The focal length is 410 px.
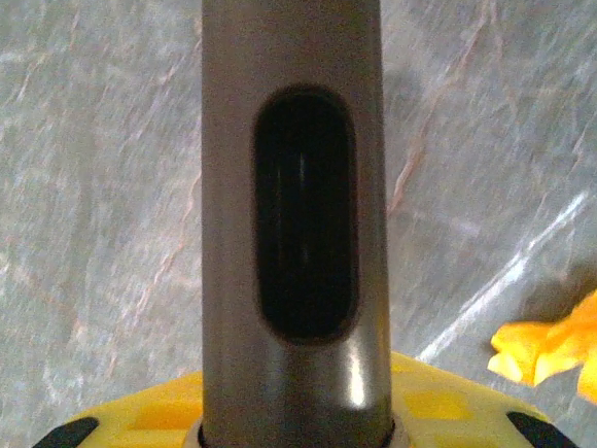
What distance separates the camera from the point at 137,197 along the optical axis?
0.422ft

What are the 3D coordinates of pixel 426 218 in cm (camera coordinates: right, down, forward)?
(3.7, -0.2, 11.7)

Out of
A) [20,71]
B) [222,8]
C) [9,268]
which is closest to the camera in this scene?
[222,8]

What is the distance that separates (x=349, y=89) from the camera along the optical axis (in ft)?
0.178

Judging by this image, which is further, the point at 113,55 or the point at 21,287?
the point at 21,287

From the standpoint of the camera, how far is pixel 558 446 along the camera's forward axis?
5.5 cm

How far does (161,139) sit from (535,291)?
0.393 ft

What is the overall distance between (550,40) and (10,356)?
0.678 ft

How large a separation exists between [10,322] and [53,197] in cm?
5.6

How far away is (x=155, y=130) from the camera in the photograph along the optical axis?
0.400 ft

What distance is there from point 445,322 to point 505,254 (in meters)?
0.027

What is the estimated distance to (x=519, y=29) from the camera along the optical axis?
0.330 ft

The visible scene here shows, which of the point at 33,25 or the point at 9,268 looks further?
the point at 9,268

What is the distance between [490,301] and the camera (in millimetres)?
120

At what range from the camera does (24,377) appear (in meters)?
0.156

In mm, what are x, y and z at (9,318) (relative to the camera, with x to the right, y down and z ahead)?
(-108, 35, 150)

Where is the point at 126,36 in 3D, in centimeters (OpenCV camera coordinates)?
(-5.0, -5.5, 11.6)

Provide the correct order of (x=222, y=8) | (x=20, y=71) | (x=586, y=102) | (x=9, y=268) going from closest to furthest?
(x=222, y=8)
(x=586, y=102)
(x=20, y=71)
(x=9, y=268)

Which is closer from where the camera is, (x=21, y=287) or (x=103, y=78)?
(x=103, y=78)

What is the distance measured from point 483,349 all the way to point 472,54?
0.086 metres

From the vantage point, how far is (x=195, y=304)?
13.6cm

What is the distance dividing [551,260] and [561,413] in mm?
51

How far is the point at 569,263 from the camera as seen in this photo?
114 mm
